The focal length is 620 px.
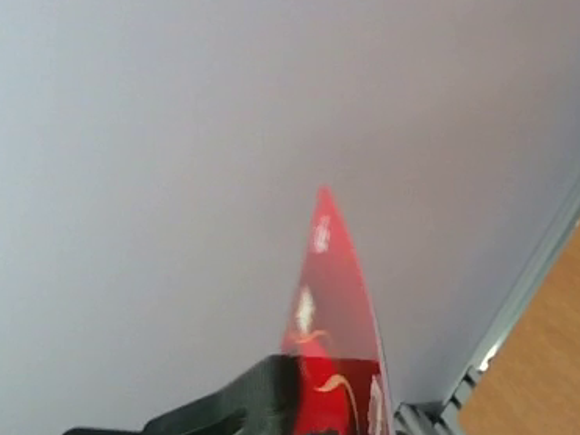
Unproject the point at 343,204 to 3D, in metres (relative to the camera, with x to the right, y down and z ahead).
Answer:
(0.050, -0.012, 0.573)

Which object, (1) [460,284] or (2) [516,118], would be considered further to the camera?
(1) [460,284]

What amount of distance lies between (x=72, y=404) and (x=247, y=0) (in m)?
0.387

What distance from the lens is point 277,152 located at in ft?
1.752

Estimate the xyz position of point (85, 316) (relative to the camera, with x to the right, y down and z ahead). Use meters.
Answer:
(-0.175, 0.086, 0.544)

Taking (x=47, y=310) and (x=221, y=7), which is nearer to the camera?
(x=221, y=7)

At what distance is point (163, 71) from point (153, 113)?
0.110 feet

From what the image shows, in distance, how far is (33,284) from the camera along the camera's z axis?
0.520 meters

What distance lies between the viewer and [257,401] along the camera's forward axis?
0.138m

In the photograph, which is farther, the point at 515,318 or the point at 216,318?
the point at 515,318

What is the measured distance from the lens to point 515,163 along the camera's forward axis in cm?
60.5

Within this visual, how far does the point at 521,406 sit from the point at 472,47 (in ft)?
1.101

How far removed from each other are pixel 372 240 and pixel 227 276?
0.144 meters

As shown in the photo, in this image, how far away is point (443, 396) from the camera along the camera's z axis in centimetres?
71.0

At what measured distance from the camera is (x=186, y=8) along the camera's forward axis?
1.537 feet

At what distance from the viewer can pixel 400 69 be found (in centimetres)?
53.4

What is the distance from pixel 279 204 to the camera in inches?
21.82
